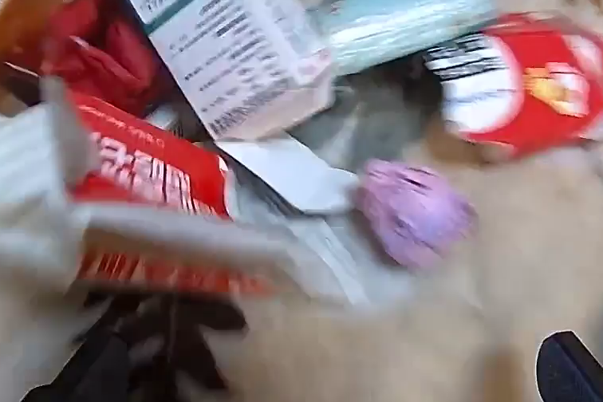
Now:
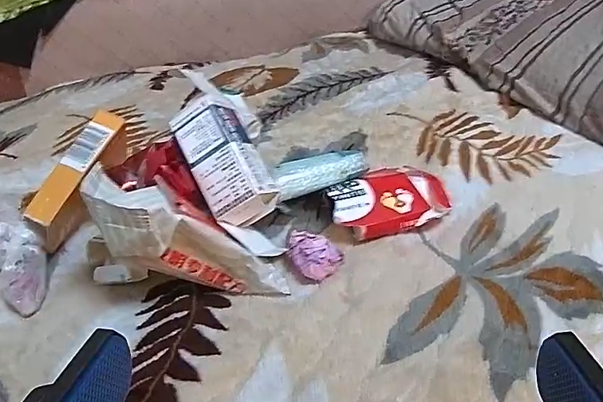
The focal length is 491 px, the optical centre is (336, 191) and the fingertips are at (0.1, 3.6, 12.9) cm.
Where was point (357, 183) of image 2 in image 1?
[480, 43]
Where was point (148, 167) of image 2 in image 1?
[57, 43]
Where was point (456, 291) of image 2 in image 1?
out of view
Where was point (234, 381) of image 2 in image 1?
out of view
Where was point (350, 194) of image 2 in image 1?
[470, 67]
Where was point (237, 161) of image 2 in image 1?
[250, 13]
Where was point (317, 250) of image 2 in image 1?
[423, 210]
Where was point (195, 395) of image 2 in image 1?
out of view
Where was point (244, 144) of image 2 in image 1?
out of view
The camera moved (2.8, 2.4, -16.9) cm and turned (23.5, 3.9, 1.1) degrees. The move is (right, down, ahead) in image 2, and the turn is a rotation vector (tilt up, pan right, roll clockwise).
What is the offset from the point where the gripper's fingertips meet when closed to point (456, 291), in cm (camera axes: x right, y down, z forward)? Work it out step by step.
Match in image 1: out of view, so can't triangulate
Estimated depth ≈ 28.3 cm
Right of the camera ≈ 7.2 cm
Down from the camera ≈ 6.0 cm
Offset = (right, down, depth) − fingertips = (7.2, 6.0, 28.3) − (0.1, 3.6, 12.9) = (7.1, 2.4, 15.4) cm
Would the fingertips close on that exact spot? no
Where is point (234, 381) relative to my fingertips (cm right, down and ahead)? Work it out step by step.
Match in image 1: out of view, so can't triangulate
Estimated depth ≈ 22.5 cm
Right of the camera ≈ -5.0 cm
Down from the camera ≈ 9.3 cm
Offset = (right, down, depth) − fingertips = (-5.0, 9.3, 22.5) − (0.1, 3.6, 12.9) = (-5.1, 5.7, 9.6) cm
Would the fingertips close on that exact spot? no
